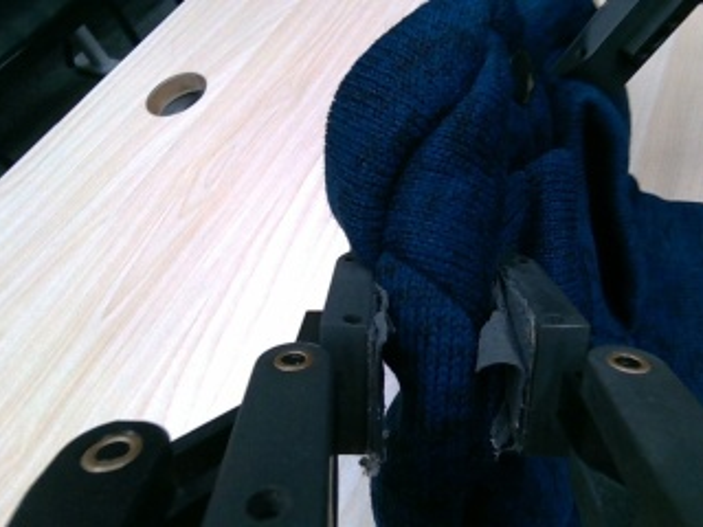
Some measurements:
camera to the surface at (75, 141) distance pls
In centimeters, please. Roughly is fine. 38cm
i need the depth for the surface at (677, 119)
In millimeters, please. 259mm
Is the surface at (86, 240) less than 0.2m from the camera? no
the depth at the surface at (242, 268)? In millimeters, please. 275mm
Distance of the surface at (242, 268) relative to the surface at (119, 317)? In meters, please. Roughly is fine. 0.07m
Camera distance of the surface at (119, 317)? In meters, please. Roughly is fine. 0.28m
